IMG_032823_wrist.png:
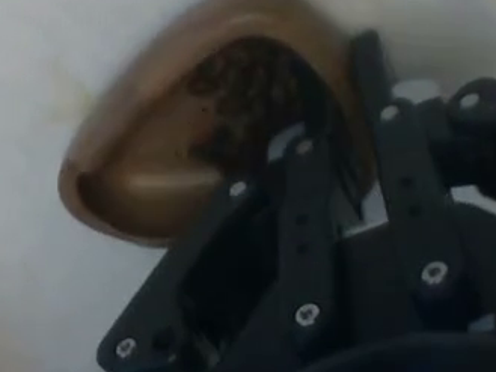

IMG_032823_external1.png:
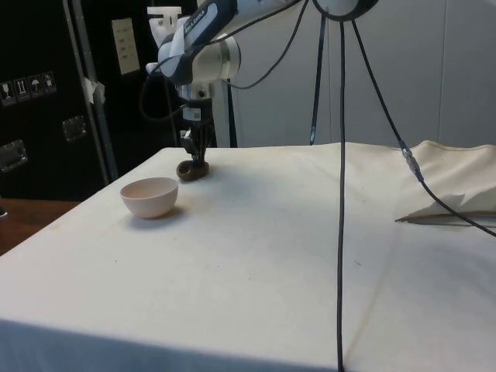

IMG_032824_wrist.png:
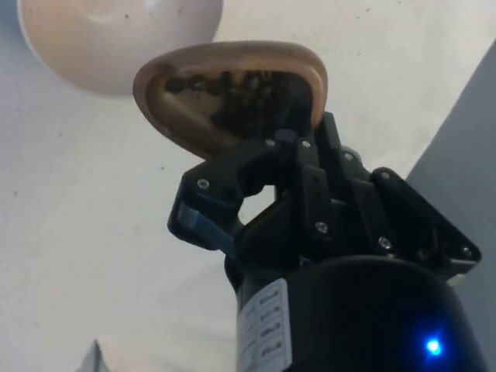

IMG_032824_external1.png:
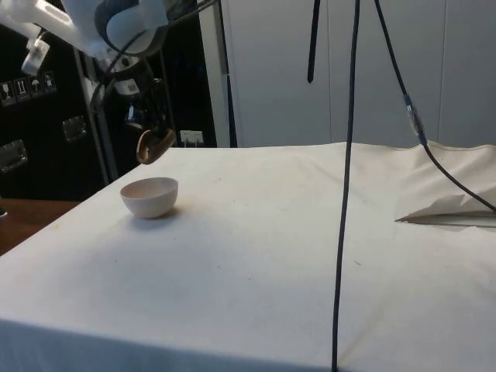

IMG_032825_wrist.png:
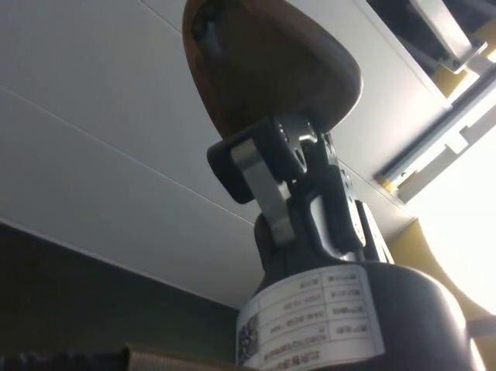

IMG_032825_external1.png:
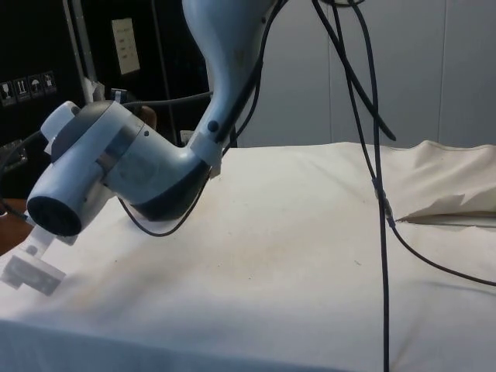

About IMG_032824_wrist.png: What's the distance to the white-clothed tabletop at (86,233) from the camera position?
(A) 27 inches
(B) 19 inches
B
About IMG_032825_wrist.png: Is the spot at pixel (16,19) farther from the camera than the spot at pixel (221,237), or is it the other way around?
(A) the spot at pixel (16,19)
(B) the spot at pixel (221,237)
B
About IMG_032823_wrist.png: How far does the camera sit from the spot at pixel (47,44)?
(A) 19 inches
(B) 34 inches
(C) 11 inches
C
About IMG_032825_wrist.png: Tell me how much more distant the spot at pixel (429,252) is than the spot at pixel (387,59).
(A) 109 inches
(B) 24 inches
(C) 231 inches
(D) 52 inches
B
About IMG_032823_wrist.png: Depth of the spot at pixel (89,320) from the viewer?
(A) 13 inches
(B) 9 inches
A
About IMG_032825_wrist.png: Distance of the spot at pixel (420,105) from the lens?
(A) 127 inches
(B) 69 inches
B
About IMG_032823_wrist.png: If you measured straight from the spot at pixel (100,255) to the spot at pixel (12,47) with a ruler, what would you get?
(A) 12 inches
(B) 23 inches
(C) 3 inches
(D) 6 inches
C
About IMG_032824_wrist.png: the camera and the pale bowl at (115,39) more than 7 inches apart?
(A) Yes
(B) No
A
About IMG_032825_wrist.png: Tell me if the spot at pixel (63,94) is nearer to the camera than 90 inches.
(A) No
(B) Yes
B
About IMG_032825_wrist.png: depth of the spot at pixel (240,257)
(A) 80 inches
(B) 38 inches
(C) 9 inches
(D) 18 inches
A
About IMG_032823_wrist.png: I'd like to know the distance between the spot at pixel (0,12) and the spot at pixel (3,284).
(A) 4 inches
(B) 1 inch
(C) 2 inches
A
